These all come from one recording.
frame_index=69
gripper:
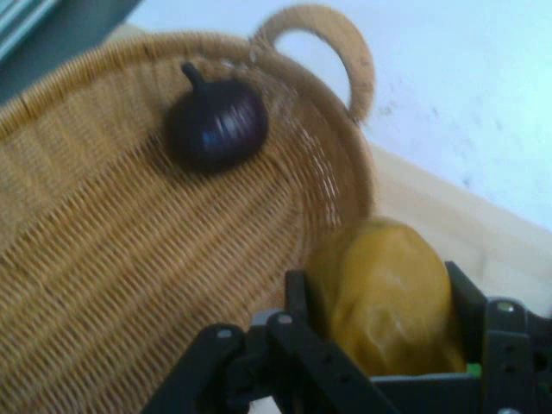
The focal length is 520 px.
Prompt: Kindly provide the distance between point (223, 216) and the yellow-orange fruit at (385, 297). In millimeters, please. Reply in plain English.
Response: That's roughly 273mm.

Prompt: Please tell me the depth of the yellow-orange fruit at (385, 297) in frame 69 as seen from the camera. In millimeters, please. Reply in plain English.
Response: The depth is 152mm.

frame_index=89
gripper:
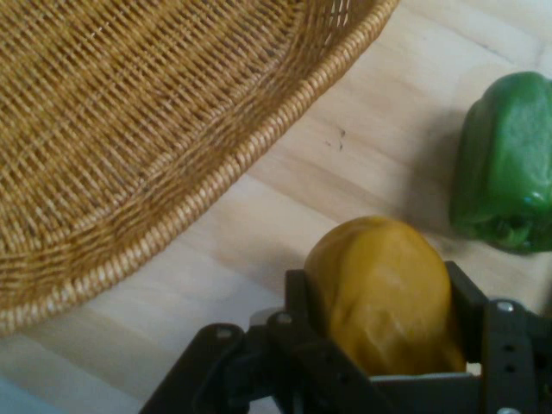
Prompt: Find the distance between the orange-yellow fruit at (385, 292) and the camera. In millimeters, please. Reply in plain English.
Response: 151mm.

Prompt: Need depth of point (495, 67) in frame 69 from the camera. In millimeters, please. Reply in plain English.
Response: That's 488mm.

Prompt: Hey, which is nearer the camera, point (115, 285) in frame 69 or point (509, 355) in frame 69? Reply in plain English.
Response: Point (509, 355) in frame 69 is closer to the camera.

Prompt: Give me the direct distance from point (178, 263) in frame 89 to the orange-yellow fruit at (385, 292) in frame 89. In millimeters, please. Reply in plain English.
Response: 134mm

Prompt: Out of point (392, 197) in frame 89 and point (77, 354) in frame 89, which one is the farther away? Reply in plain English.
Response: Point (392, 197) in frame 89 is farther.

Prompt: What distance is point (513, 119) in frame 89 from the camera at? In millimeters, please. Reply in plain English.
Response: 239mm or so.

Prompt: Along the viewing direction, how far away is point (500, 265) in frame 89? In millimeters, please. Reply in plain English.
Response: Maybe 276mm.

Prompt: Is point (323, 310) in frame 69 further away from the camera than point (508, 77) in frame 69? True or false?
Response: false

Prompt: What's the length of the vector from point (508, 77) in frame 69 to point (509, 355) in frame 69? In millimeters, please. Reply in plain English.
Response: That's roughly 437mm.

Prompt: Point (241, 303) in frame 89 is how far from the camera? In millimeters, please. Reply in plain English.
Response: Point (241, 303) in frame 89 sits about 255mm away.

